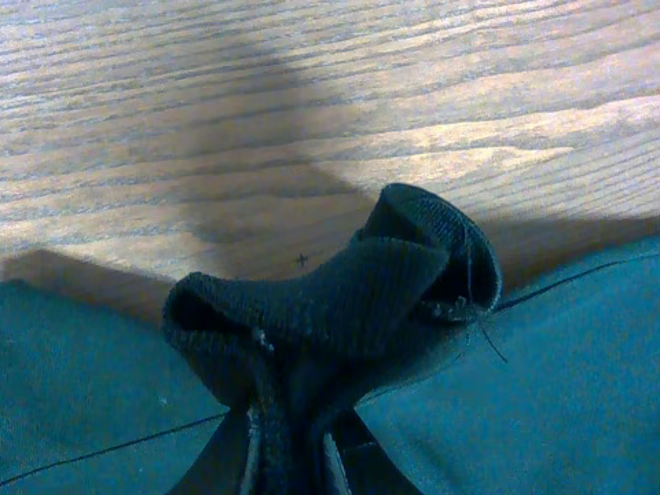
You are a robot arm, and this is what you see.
Question: What depth would a depth sensor at the camera report for pixel [128, 173]?
Answer: 21.4 centimeters

Question: What depth would a depth sensor at the camera report for pixel [182, 102]?
Answer: 22.1 centimeters

Question: What depth would a depth sensor at the camera report for pixel [228, 226]?
Answer: 22.1 centimeters

Question: What depth would a depth sensor at the camera report for pixel [87, 472]?
Answer: 19.7 centimeters

Question: What depth would a depth sensor at the camera report for pixel [421, 424]?
Answer: 23.3 centimeters

Question: What depth would a depth sensor at the camera report for pixel [421, 72]?
Answer: 24.6 centimeters

Question: How far is it from pixel [182, 102] over to pixel [103, 220]?
Answer: 7.1 centimeters

